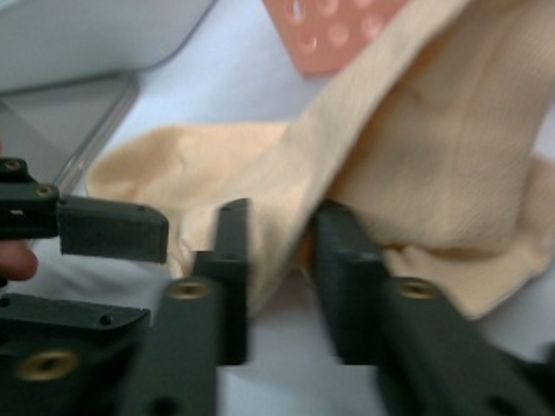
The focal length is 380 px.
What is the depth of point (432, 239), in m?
0.093
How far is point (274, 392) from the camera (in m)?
0.114
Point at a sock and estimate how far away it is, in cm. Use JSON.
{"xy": [415, 158], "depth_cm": 9.3}
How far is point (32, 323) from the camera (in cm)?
8.2
